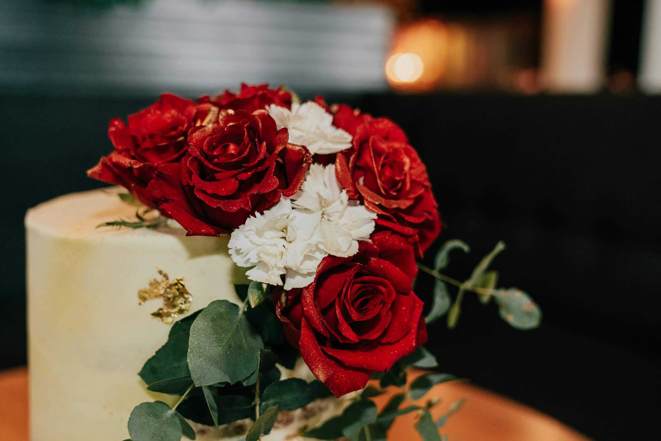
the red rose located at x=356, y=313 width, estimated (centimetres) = 7
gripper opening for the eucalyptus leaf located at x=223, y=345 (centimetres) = 3
